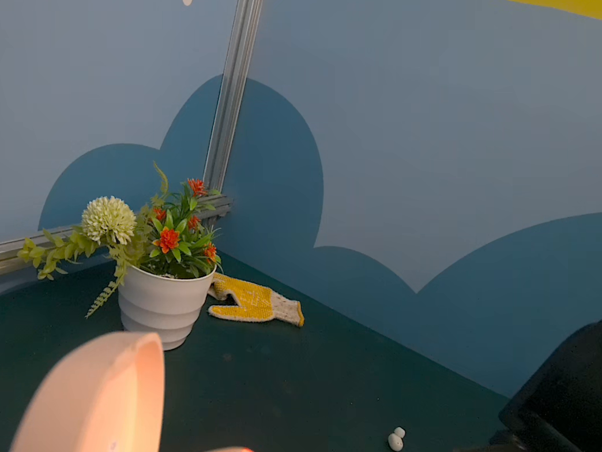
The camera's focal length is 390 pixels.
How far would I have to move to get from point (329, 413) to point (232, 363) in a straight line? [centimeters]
14.3 cm
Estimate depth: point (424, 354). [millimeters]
783 mm
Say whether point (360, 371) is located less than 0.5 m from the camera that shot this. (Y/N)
N
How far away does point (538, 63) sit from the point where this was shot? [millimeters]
679 mm
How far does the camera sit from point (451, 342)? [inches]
30.1 in
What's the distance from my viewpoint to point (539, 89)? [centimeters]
68.2 cm
